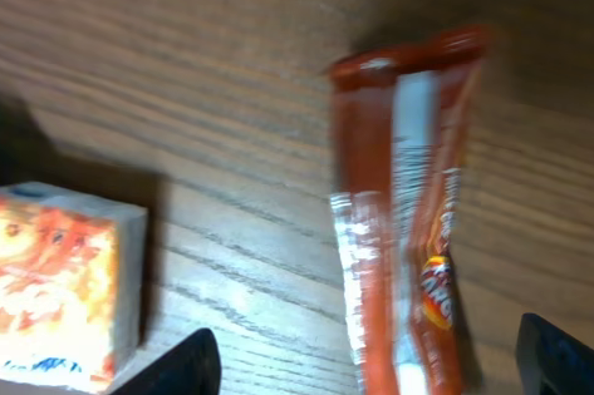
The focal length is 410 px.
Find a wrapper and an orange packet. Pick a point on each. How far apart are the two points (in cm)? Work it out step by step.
Wrapper: at (403, 84), depth: about 14.3 cm
Orange packet: at (60, 236), depth: about 15.1 cm
Gap across the image: about 13.8 cm
Depth gap = 15.1 - 14.3 = 0.8 cm
Straight-line distance = sqrt(gap across the image^2 + depth gap^2) = sqrt(13.8^2 + 0.8^2) = 13.8 cm
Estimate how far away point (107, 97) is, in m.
0.16
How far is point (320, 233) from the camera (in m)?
0.17
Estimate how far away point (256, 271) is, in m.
0.18
